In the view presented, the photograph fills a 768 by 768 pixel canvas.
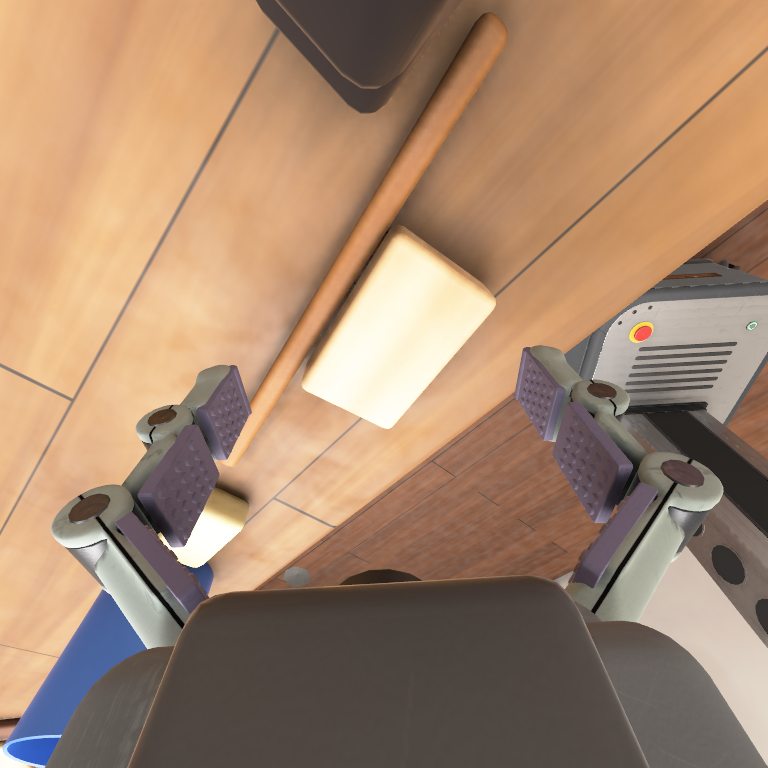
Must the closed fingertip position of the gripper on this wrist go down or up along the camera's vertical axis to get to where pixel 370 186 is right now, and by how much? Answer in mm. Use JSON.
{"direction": "up", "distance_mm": 73}

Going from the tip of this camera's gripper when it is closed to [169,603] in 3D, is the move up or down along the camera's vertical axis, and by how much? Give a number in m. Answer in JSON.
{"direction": "down", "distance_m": 0.042}

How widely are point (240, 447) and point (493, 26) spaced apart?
19.7cm

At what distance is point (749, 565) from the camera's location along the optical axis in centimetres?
56.1

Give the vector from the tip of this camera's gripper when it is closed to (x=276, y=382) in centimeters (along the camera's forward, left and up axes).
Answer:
(3.1, 5.0, -0.1)

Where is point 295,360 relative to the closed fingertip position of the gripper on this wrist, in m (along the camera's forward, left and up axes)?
(0.024, 0.039, 0.009)

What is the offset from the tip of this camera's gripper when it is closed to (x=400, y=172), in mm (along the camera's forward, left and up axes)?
(-15, -7, 72)

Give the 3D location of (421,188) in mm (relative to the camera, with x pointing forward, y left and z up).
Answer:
(137, -14, 75)

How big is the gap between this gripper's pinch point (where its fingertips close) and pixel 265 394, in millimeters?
66

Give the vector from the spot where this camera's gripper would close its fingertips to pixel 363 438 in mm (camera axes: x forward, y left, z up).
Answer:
(67, 11, -33)

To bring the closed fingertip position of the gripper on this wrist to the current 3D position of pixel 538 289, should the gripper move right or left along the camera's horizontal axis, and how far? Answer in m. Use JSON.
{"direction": "right", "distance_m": 0.071}

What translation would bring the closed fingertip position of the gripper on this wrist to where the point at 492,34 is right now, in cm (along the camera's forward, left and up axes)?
(-3.4, -3.3, 10.1)

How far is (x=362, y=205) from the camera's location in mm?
140

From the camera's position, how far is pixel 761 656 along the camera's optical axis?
46.02 inches

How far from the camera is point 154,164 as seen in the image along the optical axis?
0.426 feet

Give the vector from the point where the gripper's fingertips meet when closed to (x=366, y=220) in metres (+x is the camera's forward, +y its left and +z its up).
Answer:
(-0.007, 0.005, 0.059)

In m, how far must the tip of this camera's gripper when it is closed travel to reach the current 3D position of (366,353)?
0.017

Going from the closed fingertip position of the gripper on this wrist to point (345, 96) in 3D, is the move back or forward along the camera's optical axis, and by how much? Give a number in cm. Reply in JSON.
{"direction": "back", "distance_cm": 4.0}
